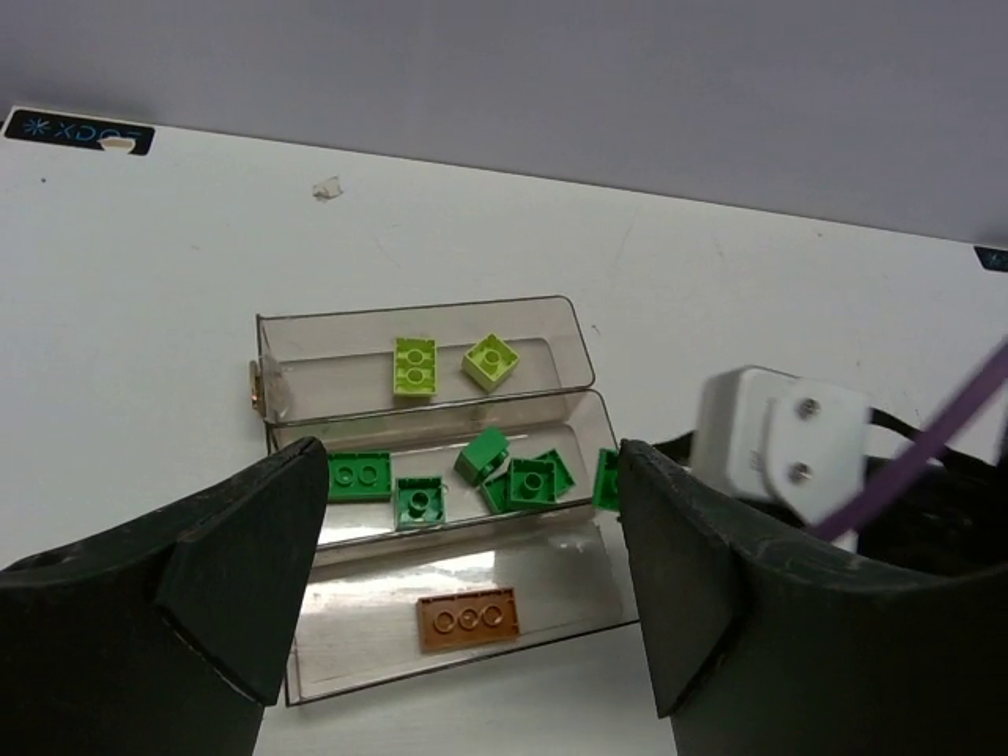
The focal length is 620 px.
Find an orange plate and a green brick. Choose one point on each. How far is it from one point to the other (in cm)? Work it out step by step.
Orange plate: pixel (474, 618), depth: about 40.4 cm
Green brick: pixel (358, 473), depth: about 42.8 cm
Gap across the image: about 12.2 cm
Depth gap = 42.8 - 40.4 = 2.4 cm
Distance = sqrt(gap across the image^2 + depth gap^2) = sqrt(12.2^2 + 2.4^2) = 12.4 cm
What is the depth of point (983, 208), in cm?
65.3
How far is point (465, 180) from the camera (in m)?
0.586
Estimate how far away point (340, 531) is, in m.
0.420
